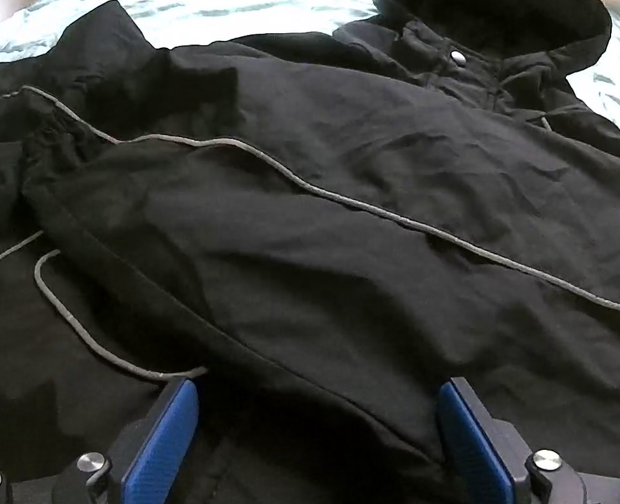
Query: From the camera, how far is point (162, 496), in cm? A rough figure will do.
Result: 7
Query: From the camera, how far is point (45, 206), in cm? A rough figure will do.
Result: 16
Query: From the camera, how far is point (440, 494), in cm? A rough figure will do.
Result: 9
